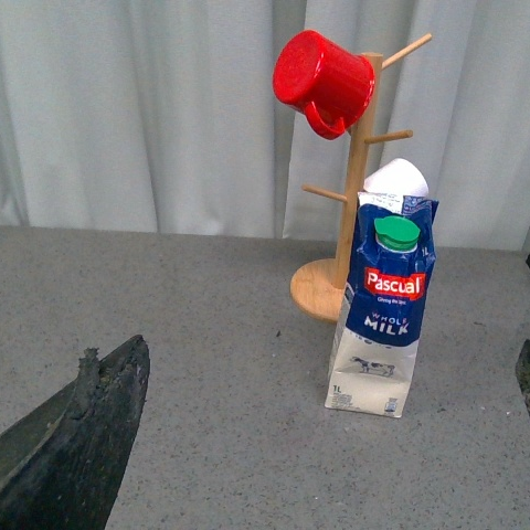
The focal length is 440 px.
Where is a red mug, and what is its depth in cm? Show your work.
Location: (325, 82)
Endpoints: (286, 46), (361, 113)
Span in the image = √((361 - 286)² + (113 - 46)²) = 101 px
Physical span ≈ 9.1 cm
Depth = focal length × physical span / span in the image = 440 × 9.1 / 101 = 39.6 cm
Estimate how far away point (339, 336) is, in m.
0.387
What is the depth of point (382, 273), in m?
0.327
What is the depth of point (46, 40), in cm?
54.8
